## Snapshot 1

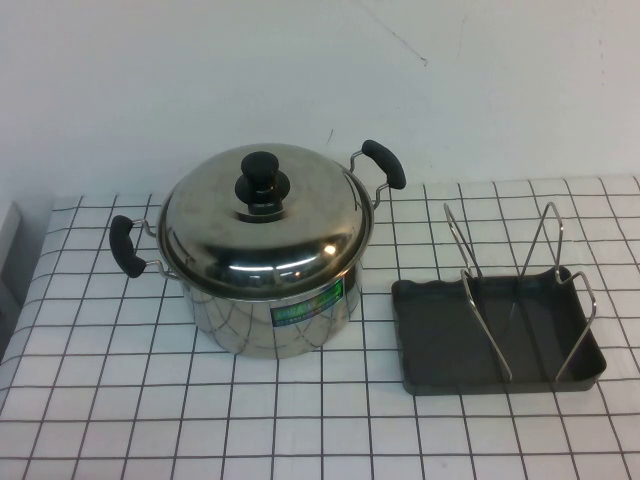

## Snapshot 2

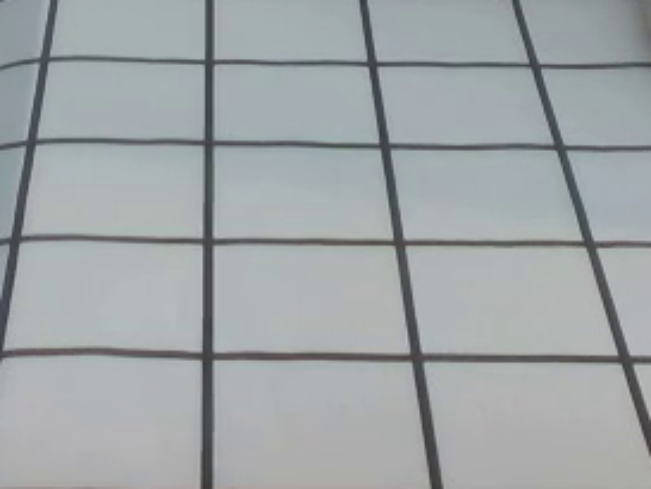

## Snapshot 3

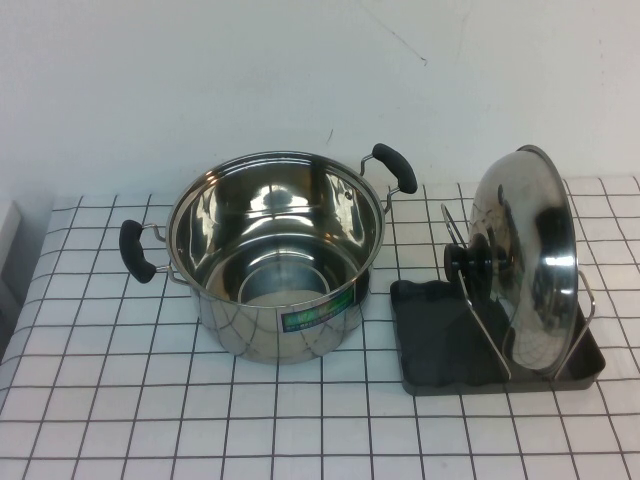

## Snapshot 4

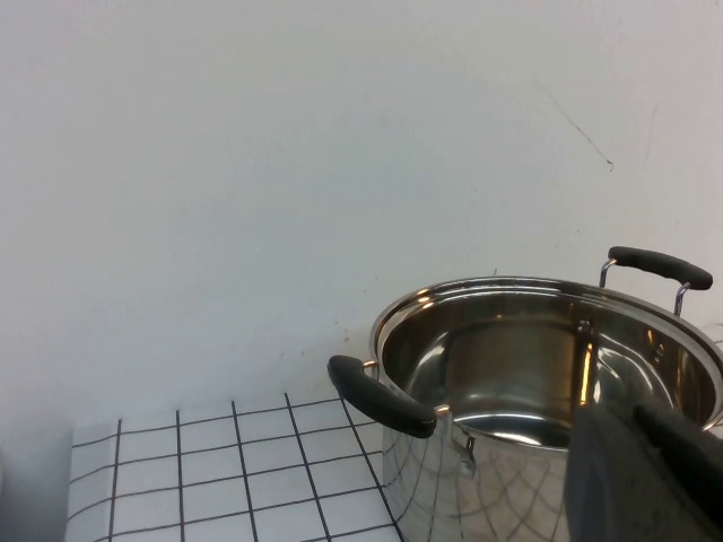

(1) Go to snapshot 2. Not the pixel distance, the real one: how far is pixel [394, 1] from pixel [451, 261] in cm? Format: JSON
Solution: {"estimate_cm": 12.1}
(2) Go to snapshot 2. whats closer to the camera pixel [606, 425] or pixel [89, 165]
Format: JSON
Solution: {"estimate": "pixel [606, 425]"}
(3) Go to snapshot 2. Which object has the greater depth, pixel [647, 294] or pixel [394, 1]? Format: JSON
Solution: {"estimate": "pixel [394, 1]"}
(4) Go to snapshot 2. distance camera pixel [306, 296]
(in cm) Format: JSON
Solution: {"estimate_cm": 34.6}
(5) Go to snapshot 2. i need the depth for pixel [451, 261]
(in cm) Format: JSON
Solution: {"estimate_cm": 35.7}
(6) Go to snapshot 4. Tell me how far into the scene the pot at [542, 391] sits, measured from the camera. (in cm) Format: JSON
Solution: {"estimate_cm": 55.0}
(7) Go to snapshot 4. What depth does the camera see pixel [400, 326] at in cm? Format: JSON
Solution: {"estimate_cm": 48.3}
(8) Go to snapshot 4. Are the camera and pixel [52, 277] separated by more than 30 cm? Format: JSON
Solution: {"estimate": true}
